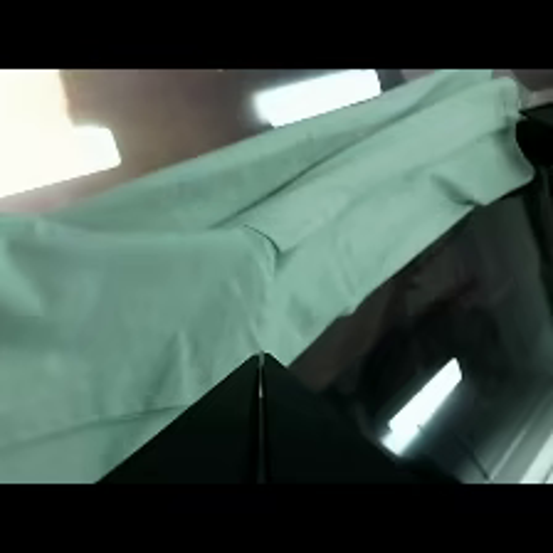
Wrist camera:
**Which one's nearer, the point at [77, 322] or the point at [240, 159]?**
The point at [77, 322]

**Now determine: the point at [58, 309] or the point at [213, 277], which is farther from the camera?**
The point at [213, 277]

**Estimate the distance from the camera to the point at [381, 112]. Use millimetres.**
Roughly 525 millimeters

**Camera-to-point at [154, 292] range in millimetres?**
Roughly 362 millimeters

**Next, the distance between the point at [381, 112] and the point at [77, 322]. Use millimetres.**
Roughly 335 millimeters

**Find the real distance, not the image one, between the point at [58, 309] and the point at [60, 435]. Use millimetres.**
Roughly 70 millimeters

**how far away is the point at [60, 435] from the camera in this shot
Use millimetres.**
Roughly 327 millimeters

